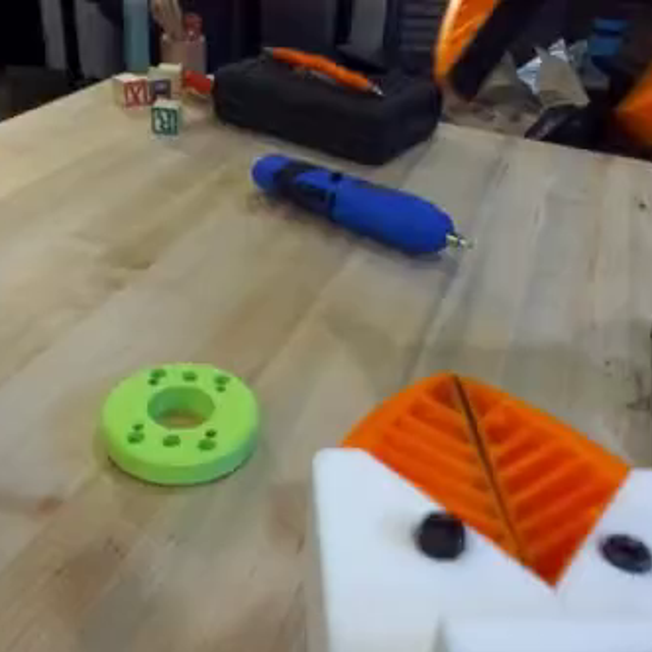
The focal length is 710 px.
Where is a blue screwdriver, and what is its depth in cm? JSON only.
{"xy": [387, 215], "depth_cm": 60.6}
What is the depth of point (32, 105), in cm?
234.4
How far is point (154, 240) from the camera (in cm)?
61.1
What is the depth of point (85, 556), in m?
0.343
